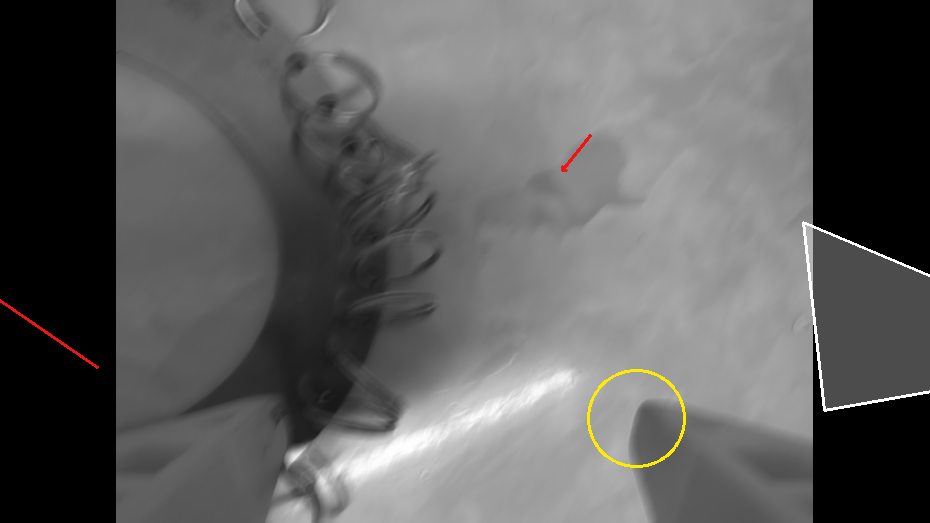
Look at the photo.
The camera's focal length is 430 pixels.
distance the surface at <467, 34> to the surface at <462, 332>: 0.09 m
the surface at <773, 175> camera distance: 0.17 m
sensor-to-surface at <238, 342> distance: 0.10 m
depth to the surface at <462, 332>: 0.13 m
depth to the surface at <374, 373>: 0.12 m
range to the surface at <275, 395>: 0.11 m
